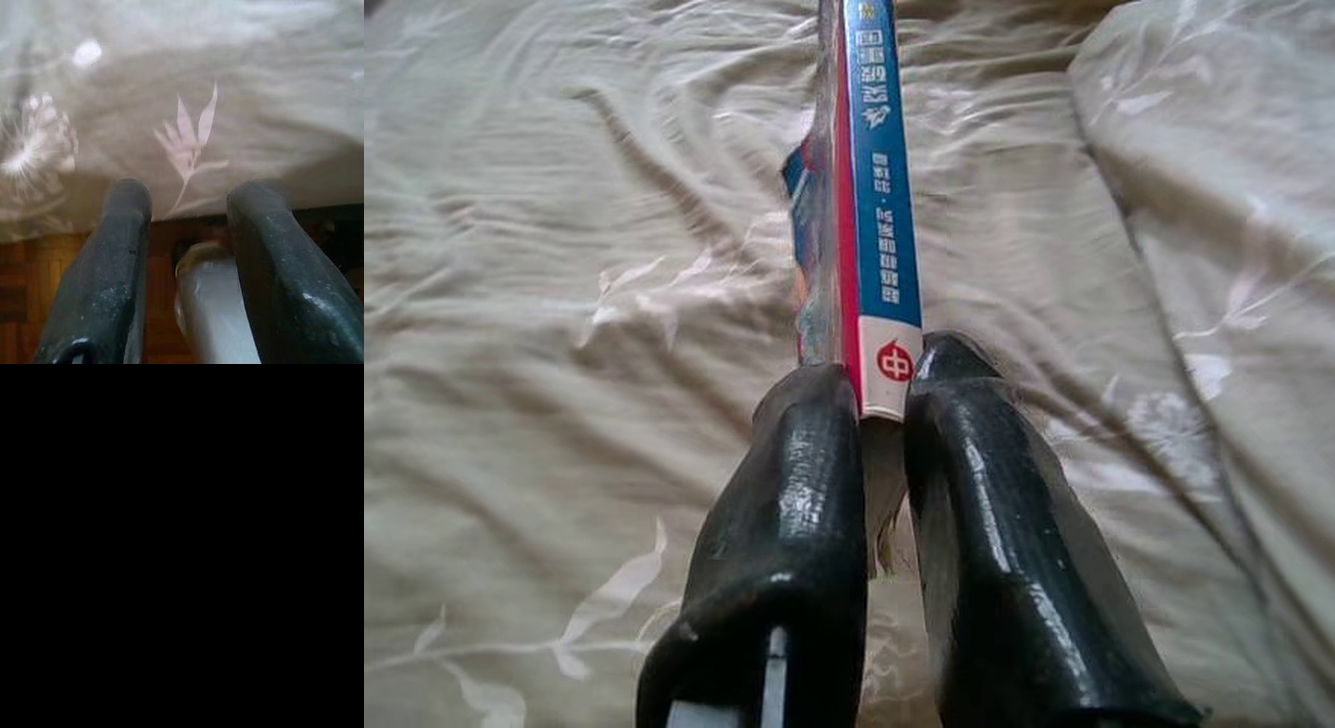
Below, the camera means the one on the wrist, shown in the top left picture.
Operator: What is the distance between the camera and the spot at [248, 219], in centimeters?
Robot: Estimated at 8.1 centimeters.
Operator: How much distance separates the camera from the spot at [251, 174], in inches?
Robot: Roughly 9.4 inches.
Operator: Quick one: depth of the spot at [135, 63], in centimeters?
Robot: It's roughly 22.5 centimeters from the lens.
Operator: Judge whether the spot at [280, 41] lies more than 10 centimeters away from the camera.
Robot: Yes
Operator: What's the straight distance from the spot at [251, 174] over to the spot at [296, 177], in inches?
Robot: My estimate is 1.4 inches.
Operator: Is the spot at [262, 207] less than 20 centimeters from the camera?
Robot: Yes
